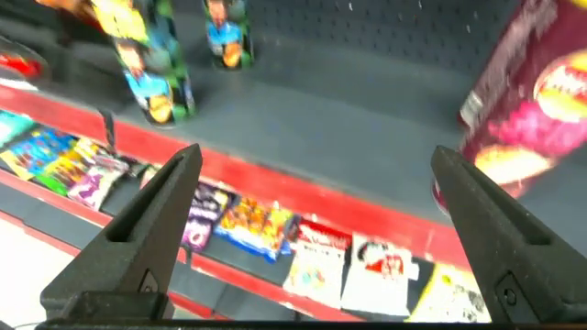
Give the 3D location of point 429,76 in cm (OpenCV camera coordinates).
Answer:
(21.4, -14.1, 46.9)

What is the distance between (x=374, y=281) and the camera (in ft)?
2.118

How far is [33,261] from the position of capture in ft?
3.750

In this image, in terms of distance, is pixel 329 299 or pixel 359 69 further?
pixel 329 299

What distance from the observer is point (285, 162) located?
34.0cm

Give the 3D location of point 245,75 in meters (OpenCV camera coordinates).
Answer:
(-0.070, -0.137, 0.454)

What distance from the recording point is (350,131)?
1.244 ft

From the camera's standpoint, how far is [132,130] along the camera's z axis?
372mm

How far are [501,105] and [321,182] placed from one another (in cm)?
17.1

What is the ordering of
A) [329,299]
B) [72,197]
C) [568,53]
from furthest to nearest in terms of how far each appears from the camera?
[72,197], [329,299], [568,53]

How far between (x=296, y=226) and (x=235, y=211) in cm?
15.4

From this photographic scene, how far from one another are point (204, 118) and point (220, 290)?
32.08 inches

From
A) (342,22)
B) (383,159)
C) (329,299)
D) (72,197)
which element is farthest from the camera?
(72,197)

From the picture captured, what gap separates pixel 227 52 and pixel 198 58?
8.1 cm

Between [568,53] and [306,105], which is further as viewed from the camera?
[306,105]

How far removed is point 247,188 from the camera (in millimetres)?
345

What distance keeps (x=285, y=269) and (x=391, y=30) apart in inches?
20.46

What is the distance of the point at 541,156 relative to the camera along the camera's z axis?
0.705 ft

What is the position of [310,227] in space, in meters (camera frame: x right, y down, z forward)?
(0.042, 0.141, 0.700)

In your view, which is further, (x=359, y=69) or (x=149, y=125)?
(x=359, y=69)

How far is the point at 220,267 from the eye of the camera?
68.8 cm

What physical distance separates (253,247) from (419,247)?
0.450 meters

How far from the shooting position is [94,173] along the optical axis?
819 mm
